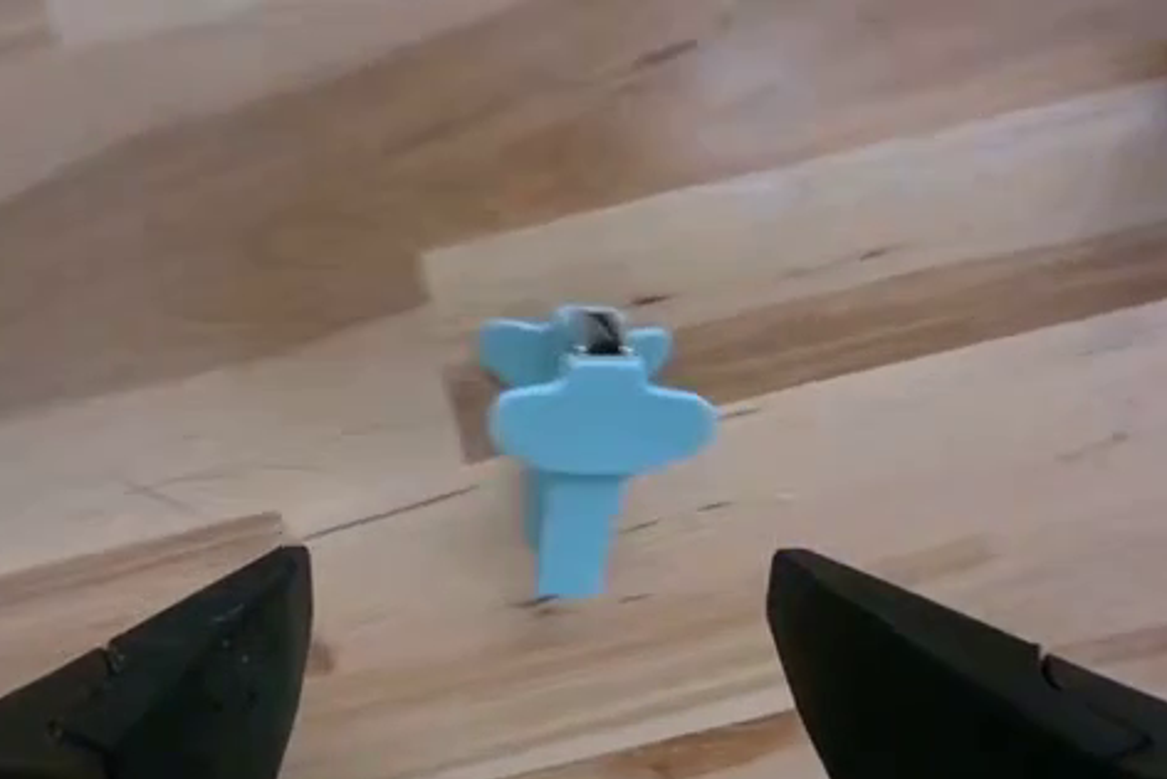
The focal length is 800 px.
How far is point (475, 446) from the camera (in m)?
0.16
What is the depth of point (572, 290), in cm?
15.2
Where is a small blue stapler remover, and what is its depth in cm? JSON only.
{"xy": [582, 441], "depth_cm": 13.5}
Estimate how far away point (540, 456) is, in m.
0.14
